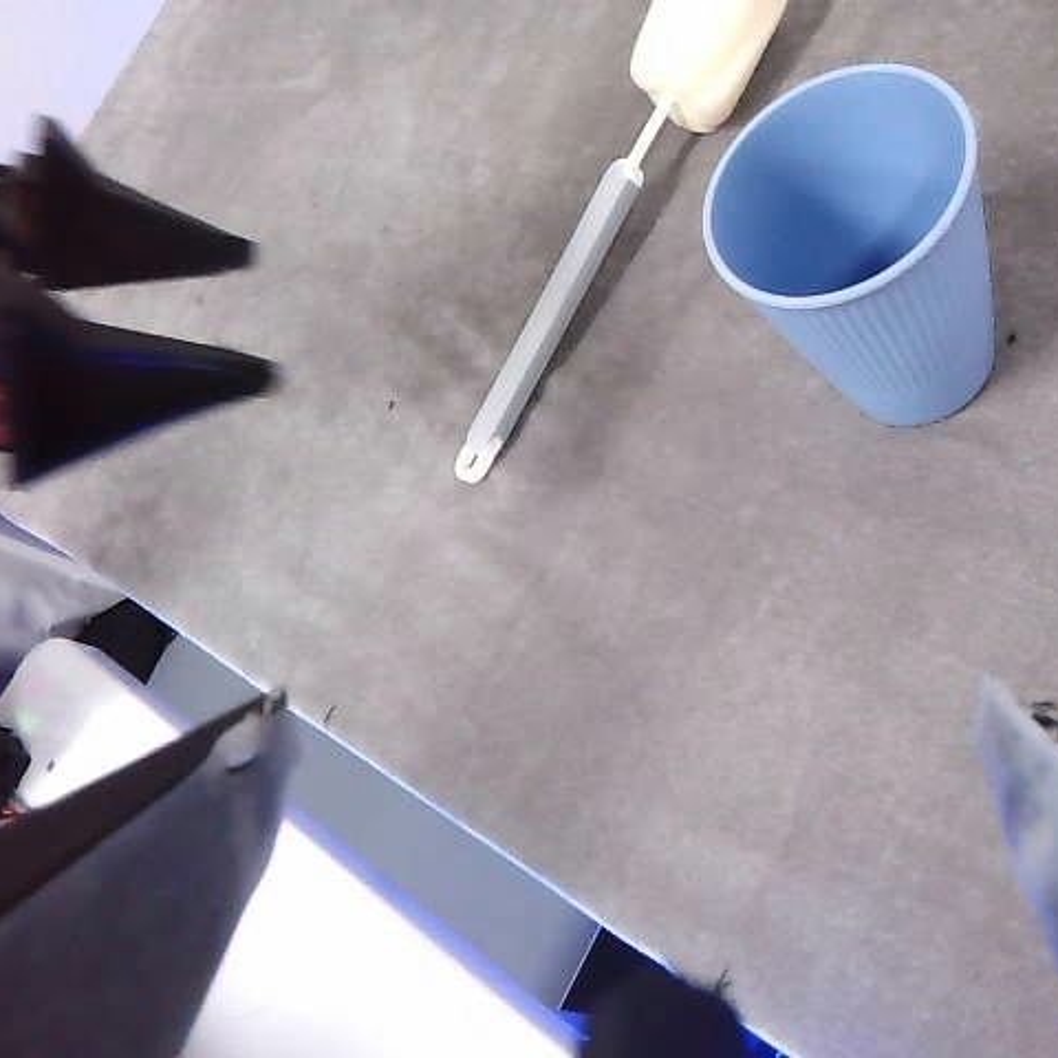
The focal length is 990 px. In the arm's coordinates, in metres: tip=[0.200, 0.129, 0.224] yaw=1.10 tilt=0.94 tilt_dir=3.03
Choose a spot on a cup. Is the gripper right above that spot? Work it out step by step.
Cup: at (860, 221)
Going straight down, the gripper lands at: (939, 908)
Gap right in the image: about 0.011 m (measured in the arm's xy plane; from this camera angle, the point appears left of the landing spot)
Gap up in the image: about 0.222 m
Image right, in the arm's axes = (cos(yaw), sin(yaw)) = (cos(1.10), sin(1.10)) = (0.454, 0.891)
Image up, in the arm's axes = (-sin(yaw), cos(yaw)) = (-0.891, 0.454)
Move = gap right * image right + gap up * image up = 0.011 * (0.454, 0.891) + 0.222 * (-0.891, 0.454) = (-0.193, 0.111) m
Target = tip + move = (0.200, 0.129) + (-0.193, 0.111) = (0.007, 0.240) m
Distance to move = sqrt((-0.193)^2 + 0.111^2) = 0.223 m
Lined up (within 0.02 m)? 0.223 >= 0.02, so no
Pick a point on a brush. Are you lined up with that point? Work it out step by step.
Brush: at (554, 309)
Going straight down, the gripper lands at: (939, 908)
Gap right in the image: about -0.141 m
Gap up in the image: about 0.266 m
Image right, in the arm's axes = (cos(yaw), sin(yaw)) = (cos(1.10), sin(1.10)) = (0.454, 0.891)
Image up, in the arm's axes = (-sin(yaw), cos(yaw)) = (-0.891, 0.454)
Move = gap right * image right + gap up * image up = -0.141 * (0.454, 0.891) + 0.266 * (-0.891, 0.454) = (-0.301, -0.005) m
Target = tip + move = (0.200, 0.129) + (-0.301, -0.005) = (-0.101, 0.124) m
Distance to move = sqrt((-0.301)^2 + (-0.005)^2) = 0.301 m
Lined up (within 0.02 m)? 0.301 >= 0.02, so no
